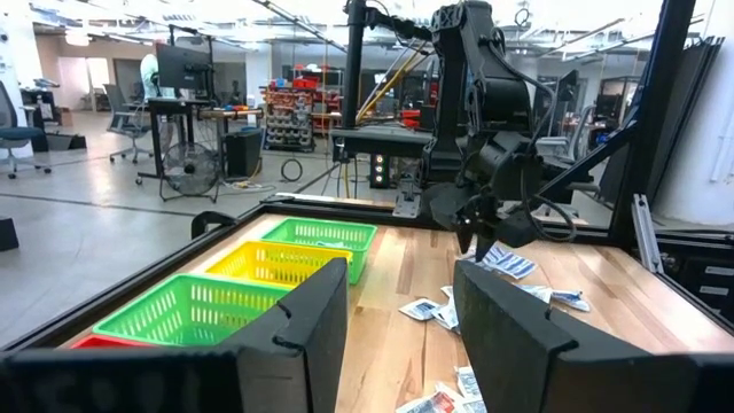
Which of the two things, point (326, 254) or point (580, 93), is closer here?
point (326, 254)

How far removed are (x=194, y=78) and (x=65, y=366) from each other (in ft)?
13.89

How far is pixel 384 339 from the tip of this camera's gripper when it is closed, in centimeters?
31.5

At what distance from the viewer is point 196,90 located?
12.189 ft

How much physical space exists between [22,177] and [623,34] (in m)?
6.54

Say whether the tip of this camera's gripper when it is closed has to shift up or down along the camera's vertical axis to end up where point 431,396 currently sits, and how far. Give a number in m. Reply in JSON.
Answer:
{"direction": "down", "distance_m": 0.145}

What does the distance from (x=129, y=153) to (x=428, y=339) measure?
5261mm

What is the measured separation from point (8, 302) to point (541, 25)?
16.658 ft

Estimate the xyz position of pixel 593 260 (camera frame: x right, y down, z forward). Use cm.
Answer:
(37.5, 9.2, 61.8)

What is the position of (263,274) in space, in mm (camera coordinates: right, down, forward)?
(-145, 93, 502)

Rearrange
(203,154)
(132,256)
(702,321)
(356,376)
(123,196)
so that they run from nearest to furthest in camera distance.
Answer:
(356,376)
(702,321)
(132,256)
(123,196)
(203,154)

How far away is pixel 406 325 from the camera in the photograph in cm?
42.4

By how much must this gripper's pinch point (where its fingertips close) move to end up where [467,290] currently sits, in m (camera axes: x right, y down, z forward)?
(0.014, 0.002, -0.016)

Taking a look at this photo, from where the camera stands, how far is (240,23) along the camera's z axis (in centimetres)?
470.4

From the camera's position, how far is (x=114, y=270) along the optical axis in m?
2.16

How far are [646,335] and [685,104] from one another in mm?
3709

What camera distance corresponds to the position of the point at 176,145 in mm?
3820

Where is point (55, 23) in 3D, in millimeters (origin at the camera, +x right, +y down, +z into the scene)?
(-4023, -2333, 4698)

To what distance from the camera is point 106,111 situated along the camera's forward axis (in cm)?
538.4

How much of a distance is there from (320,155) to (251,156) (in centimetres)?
104.3

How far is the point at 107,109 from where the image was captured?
17.597 feet

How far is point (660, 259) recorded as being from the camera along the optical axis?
60.6 centimetres

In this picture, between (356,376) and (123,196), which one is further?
(123,196)

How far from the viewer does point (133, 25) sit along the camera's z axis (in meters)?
4.76

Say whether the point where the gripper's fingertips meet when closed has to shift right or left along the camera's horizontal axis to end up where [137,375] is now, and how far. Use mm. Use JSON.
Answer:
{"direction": "left", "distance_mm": 32}

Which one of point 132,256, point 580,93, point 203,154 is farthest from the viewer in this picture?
point 580,93

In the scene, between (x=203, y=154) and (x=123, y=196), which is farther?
(x=203, y=154)
